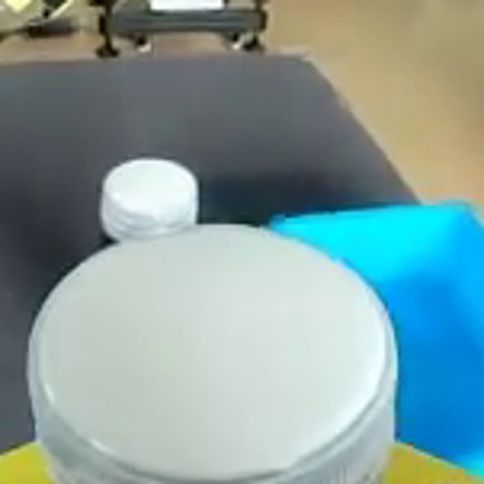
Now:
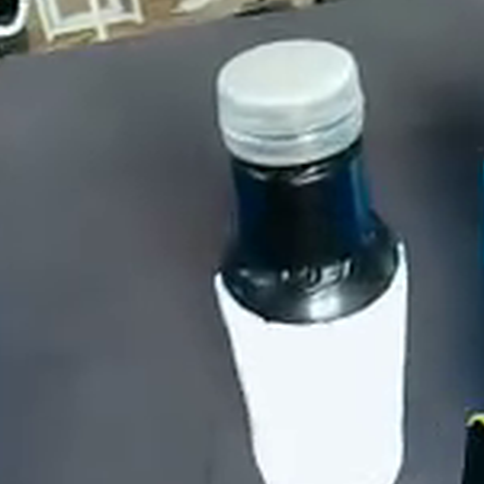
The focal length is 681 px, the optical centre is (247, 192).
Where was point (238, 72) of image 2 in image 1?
[119, 182]
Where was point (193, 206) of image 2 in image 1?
[15, 243]
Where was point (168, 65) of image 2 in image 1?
out of view
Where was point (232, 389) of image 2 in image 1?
hidden
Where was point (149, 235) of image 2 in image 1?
out of view
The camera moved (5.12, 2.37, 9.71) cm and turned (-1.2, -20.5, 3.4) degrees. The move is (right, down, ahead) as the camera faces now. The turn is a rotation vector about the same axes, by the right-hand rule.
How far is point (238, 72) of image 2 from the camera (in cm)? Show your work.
Same point in image 1: (119, 182)
Lens distortion: small
Without the rotation = (119, 182) rotated by (1.2, 20.5, -3.4) degrees = (364, 168)
Shift in x = 364 - 238 = 126 px
Pixels from centre = 364 - 247 = 117 px
Depth = (focal length · move right - pixels from centre · move ahead) / shift = (681 · 5.12 - 117 · 9.71) / 126 = (3486.72 - 1136.07) / 126 = 2350.65 / 126 = 18.7 cm
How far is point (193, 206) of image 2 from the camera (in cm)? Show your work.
Same point in image 1: (15, 243)
Lens distortion: too large to triangulate
Estimated depth ≈ 47.8 cm
